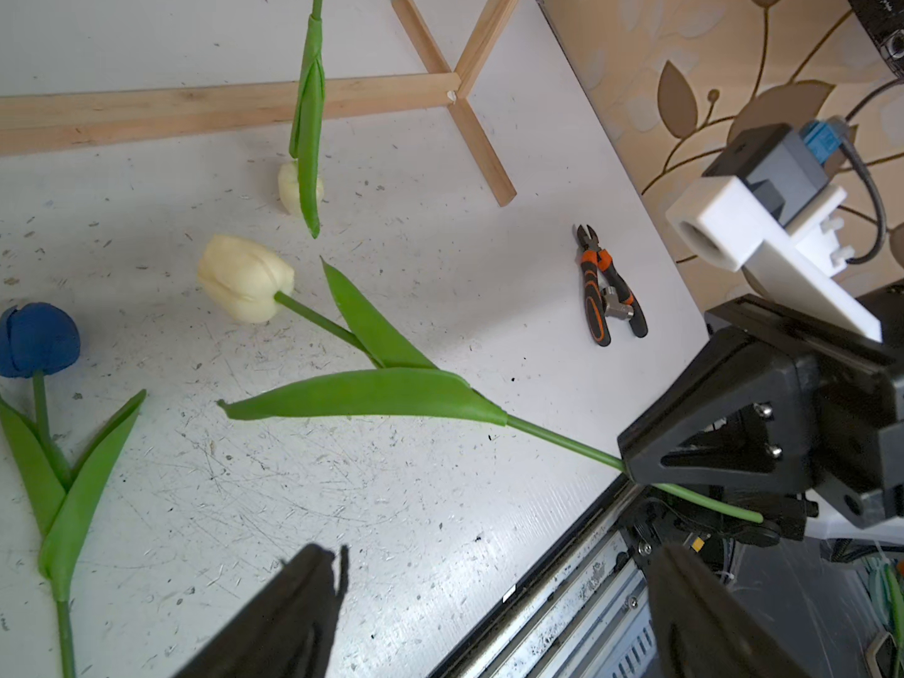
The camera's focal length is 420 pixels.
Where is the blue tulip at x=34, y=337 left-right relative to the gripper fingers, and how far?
Close to 27.0 cm left.
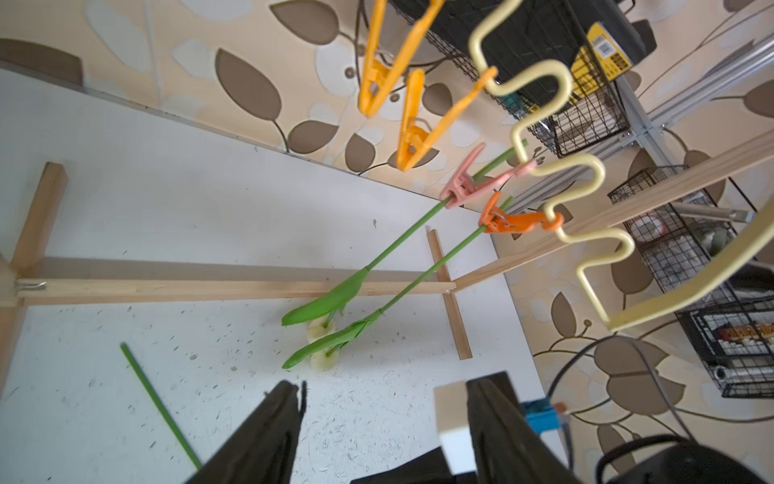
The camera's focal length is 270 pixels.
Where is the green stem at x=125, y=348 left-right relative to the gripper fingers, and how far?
Close to 27.3 cm left.
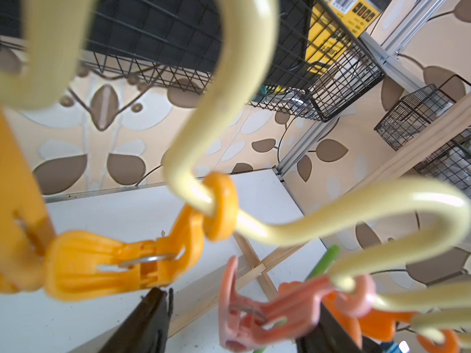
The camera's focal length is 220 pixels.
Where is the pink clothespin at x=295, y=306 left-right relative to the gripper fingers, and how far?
Close to 2.1 cm right.
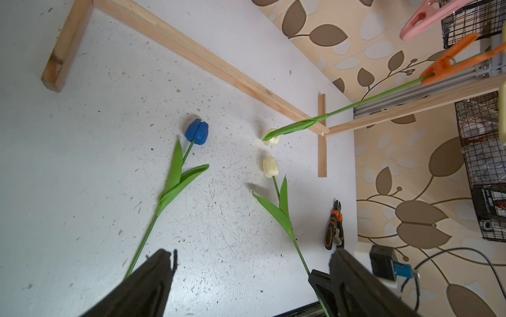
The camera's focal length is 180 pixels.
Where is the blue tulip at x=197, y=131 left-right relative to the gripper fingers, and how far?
Close to 9.3 cm left.
